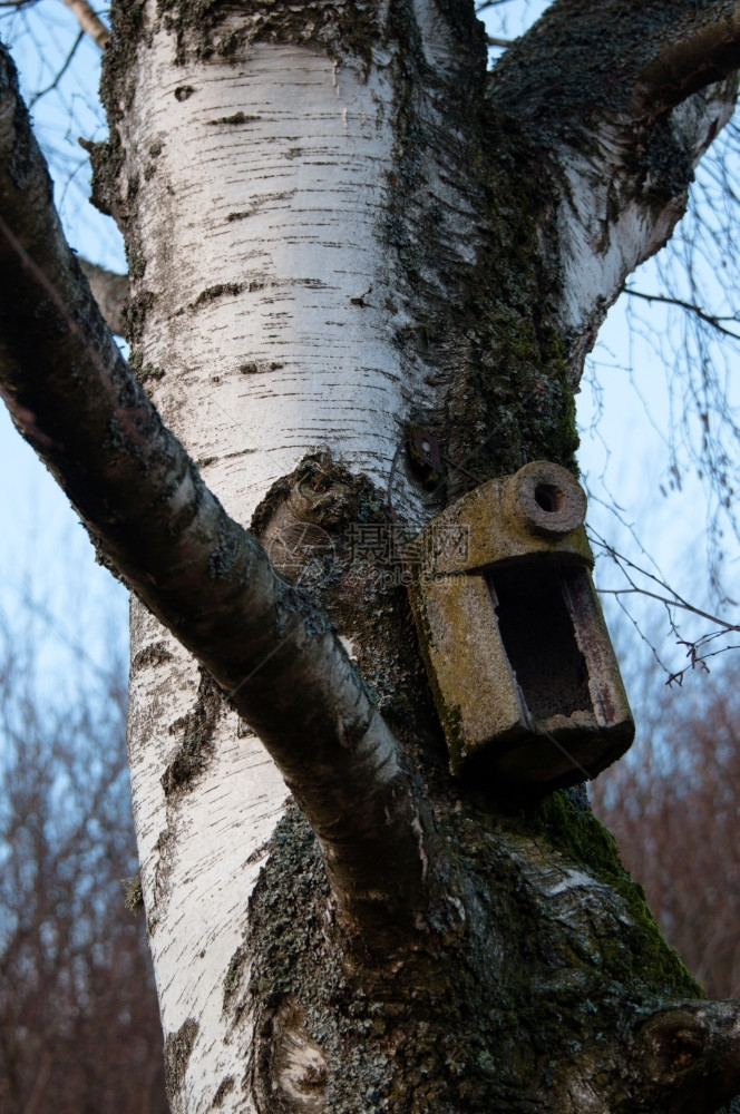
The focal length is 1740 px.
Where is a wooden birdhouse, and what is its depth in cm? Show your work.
Location: (519, 635)
Edges: (493, 481), (546, 789)
Size in the image = sqrt((546 - 493)^2 + (789 - 481)^2) = 313 px
Physical size ≈ 25.5 cm
Depth = focal length * physical size / size in the image = 1740 * 25.5 / 313 = 141.8 cm
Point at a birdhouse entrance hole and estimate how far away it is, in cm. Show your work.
Location: (541, 636)
Edges: (521, 562), (563, 714)
Size in the image = sqrt((563 - 521)^2 + (714 - 562)^2) = 158 px
Physical size ≈ 13.6 cm
Depth = focal length * physical size / size in the image = 1740 * 13.6 / 158 = 149.8 cm
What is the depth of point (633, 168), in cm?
191.8
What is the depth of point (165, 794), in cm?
142.8
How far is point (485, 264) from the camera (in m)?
1.671
